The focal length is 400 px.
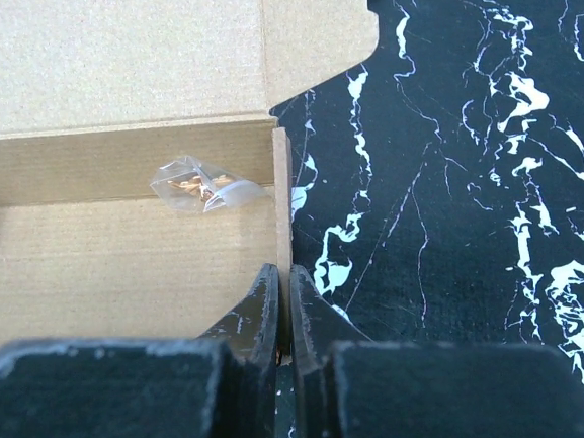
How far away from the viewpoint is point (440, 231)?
0.253m

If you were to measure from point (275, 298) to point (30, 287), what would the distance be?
150mm

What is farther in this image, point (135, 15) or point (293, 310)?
point (135, 15)

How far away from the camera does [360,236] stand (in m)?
0.257

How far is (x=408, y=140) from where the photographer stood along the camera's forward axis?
0.287 metres

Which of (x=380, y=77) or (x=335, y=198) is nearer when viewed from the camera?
(x=335, y=198)

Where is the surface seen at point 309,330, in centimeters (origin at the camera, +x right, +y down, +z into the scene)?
(0.4, 2.5, 8.7)

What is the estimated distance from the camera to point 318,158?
288 mm

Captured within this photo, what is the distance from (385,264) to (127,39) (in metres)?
0.183

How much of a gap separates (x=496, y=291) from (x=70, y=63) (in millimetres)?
251

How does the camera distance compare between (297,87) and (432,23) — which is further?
(432,23)

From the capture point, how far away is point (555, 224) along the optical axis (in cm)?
24.7

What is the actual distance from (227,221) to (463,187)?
0.529 ft

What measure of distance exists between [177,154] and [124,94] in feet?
0.109

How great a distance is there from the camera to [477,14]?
337 millimetres

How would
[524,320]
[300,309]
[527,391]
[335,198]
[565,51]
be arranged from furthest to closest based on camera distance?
[565,51], [335,198], [524,320], [300,309], [527,391]

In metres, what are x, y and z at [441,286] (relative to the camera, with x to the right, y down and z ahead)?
(0.090, 0.041, 0.237)

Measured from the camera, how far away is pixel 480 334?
223 millimetres

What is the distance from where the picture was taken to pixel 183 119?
17.0 centimetres

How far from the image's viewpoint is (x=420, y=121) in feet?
0.961

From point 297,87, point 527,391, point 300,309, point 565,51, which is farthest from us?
point 565,51

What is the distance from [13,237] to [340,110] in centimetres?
22.9

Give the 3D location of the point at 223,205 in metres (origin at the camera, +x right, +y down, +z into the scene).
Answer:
(-0.036, -0.007, 0.205)
